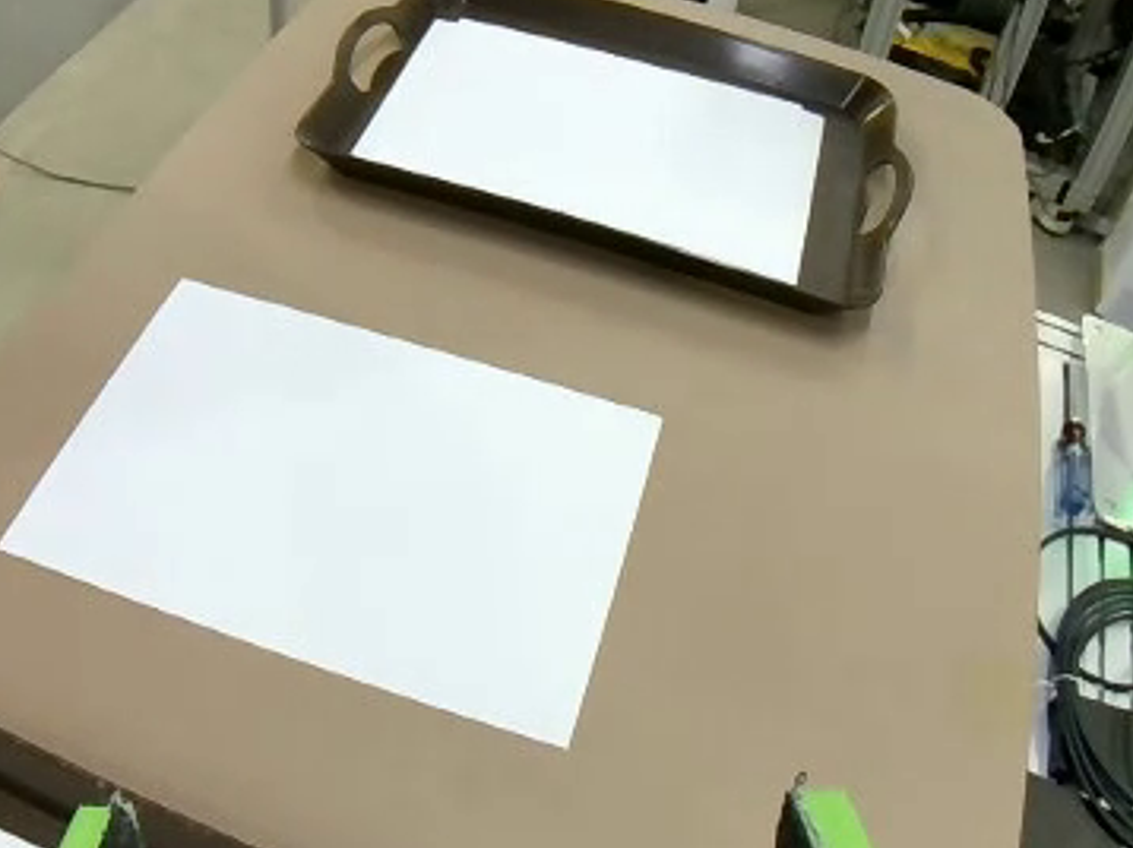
### camera to the paper seen at (384, 511) distance pls
Use cm. Just the number.
57.8

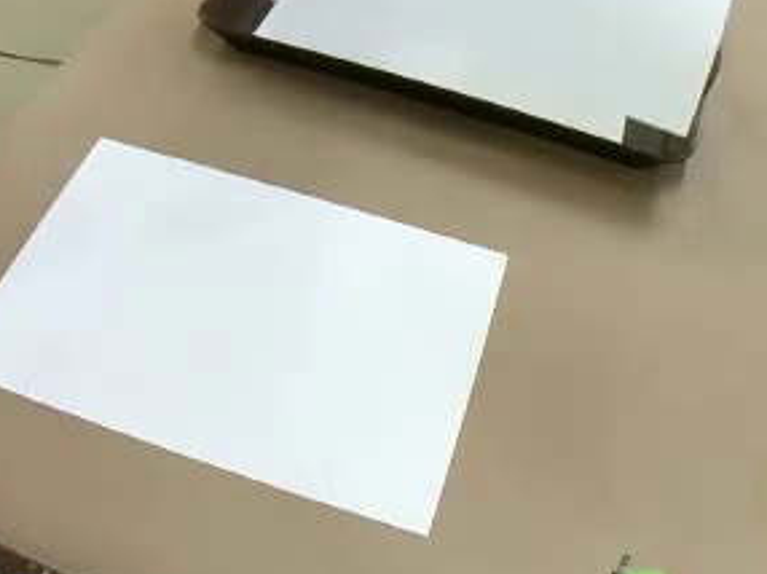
### camera to the paper seen at (282, 339) distance pls
Use cm. Just the number.
57.6

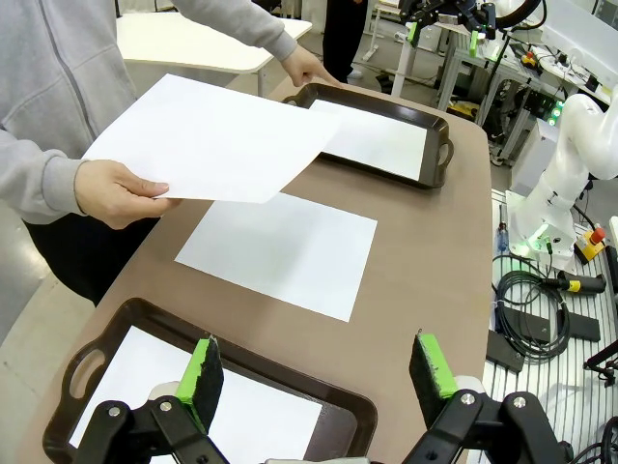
### camera to the dark brown handled tray seen at (346, 424) distance pls
Use cm. Just the number.
40.7

